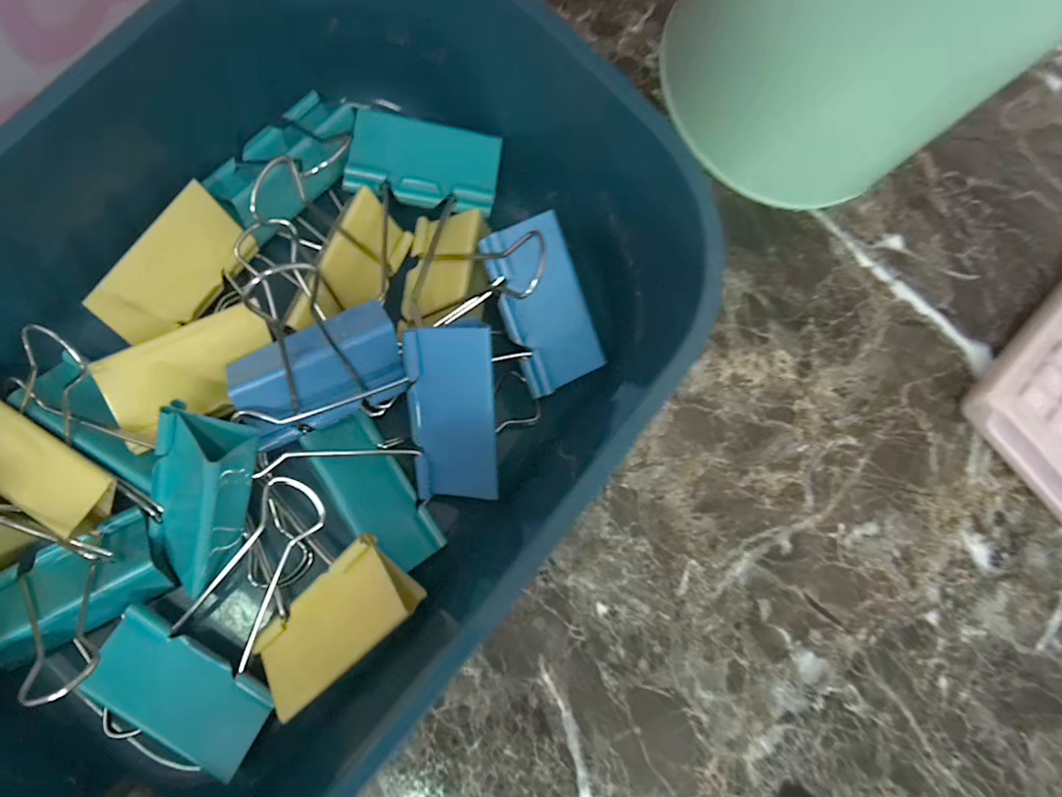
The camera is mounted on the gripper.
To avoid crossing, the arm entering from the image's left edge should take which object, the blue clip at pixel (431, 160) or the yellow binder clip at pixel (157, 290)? the yellow binder clip
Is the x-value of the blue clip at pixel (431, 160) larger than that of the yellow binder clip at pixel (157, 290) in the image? yes
